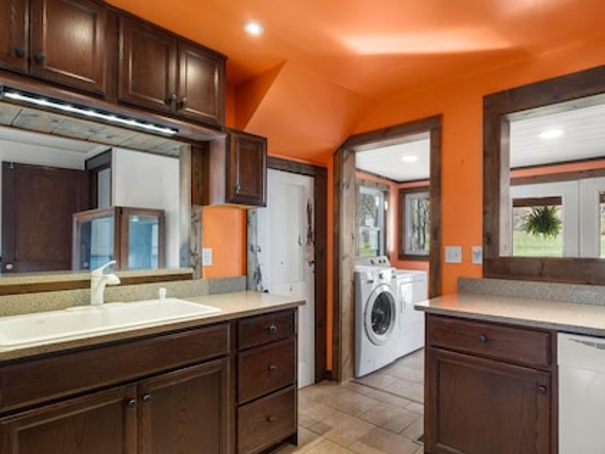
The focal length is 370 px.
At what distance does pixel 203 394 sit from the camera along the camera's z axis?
1836mm

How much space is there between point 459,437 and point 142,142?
2582 millimetres

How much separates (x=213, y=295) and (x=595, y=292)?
7.63ft

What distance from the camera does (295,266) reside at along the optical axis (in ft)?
10.8

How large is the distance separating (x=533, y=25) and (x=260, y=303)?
212 centimetres

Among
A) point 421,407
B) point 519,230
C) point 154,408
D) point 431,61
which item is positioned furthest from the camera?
point 519,230

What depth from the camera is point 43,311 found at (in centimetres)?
192

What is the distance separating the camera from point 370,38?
2117 mm

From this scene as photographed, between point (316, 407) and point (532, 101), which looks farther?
point (316, 407)

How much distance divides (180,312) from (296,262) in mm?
1351

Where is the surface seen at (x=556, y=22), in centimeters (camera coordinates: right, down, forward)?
(133, -106, 189)

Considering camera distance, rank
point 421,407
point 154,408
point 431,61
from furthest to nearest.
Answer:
point 421,407
point 431,61
point 154,408

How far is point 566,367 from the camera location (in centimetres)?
151

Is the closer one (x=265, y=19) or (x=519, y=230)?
(x=265, y=19)

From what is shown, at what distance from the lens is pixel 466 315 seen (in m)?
1.82

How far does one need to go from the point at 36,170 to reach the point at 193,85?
2.02m

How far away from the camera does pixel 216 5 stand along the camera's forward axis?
1.89 meters

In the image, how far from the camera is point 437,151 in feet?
8.60

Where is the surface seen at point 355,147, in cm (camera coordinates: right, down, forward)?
(48, -67, 322)

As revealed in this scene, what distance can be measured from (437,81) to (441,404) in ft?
6.99

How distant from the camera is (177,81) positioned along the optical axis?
2.16 meters

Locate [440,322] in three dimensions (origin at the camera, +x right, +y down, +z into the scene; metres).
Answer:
(0.76, 0.53, 1.95)

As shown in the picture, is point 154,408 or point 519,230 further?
point 519,230
